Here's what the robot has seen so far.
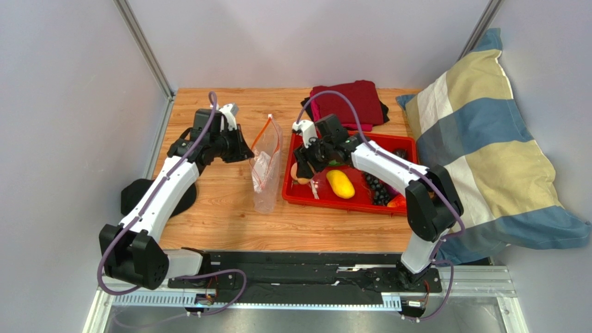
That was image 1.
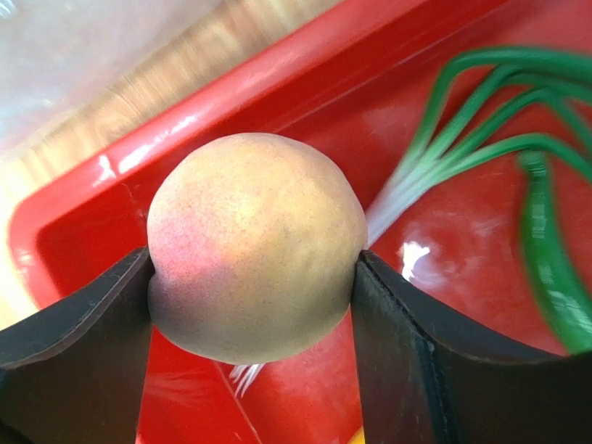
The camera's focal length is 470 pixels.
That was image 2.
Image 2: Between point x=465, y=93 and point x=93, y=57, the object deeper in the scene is point x=93, y=57.
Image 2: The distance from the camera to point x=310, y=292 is 12.4 centimetres.
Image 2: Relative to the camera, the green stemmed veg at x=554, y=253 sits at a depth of 20.2 centimetres.
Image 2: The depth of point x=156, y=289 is 12.8 centimetres.
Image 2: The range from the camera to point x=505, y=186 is 21.7 centimetres.
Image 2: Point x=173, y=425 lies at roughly 20.5 centimetres from the camera.
